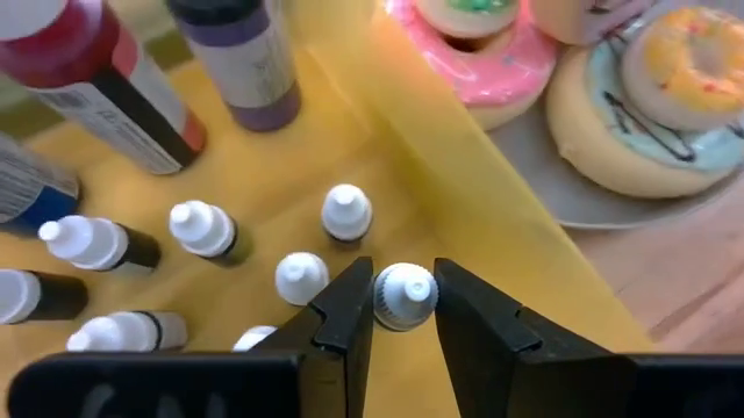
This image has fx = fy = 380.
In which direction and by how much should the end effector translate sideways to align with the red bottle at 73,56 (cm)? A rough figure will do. About 9 cm left, I think.
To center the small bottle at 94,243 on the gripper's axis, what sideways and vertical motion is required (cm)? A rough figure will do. Move 10 cm left and 0 cm up to align with the small bottle at 94,243.
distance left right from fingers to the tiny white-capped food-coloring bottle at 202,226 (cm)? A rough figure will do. 7 cm left, roughly.
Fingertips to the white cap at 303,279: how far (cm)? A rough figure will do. My estimate: 3 cm.
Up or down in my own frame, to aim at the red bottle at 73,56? It has to go up to point at the red bottle at 73,56.
